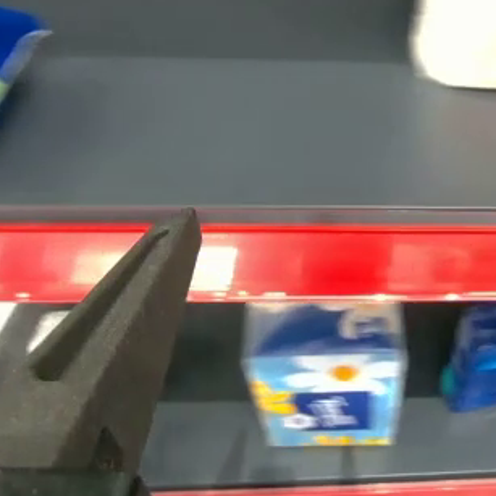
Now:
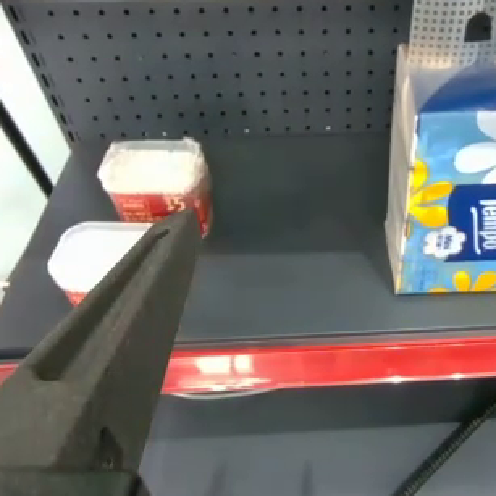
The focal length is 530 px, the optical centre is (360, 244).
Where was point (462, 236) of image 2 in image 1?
[312, 418]
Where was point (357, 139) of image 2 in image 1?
hidden
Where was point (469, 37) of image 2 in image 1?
hidden
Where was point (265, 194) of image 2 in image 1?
[184, 338]
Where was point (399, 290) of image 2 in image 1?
[273, 443]
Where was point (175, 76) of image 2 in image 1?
hidden
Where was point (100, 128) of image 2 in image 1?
hidden
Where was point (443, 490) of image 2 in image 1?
out of view
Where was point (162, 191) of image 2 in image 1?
hidden
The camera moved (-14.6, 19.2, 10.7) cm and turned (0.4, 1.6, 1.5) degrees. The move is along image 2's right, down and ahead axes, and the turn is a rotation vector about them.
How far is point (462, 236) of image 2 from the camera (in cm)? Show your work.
In image 1: (312, 418)
Lens distortion: small
Without the rotation = (312, 418) rotated by (-0.4, -1.6, -1.5) degrees = (302, 424)
Shift in y = 424 - 236 = 188 px
Pixels from centre = 424 - 244 = 180 px
Depth = (focal length * move down - pixels from centre * move ahead) / shift = (530 * 19.2 - 180 * 10.7) / 188 = (10176 - 1926) / 188 = 8250 / 188 = 43.9 cm
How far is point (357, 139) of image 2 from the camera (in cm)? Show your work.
In image 1: hidden, so can't triangulate
Estimated depth ≈ 65.7 cm
